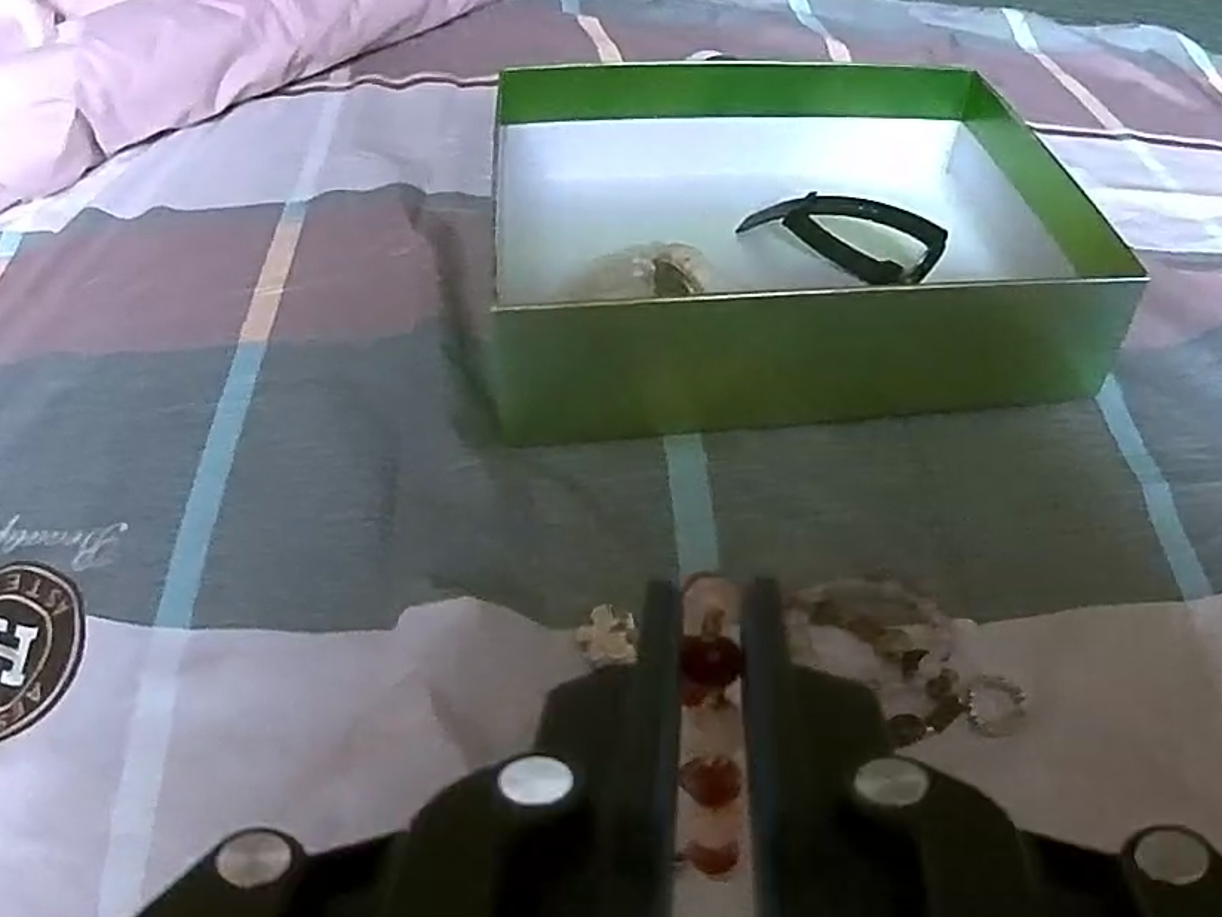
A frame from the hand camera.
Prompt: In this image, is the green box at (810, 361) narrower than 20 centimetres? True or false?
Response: False

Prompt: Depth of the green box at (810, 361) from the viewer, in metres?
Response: Approximately 0.353 metres

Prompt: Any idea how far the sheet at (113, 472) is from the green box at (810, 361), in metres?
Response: Approximately 0.296 metres

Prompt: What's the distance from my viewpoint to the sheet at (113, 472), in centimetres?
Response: Approximately 32.5 centimetres

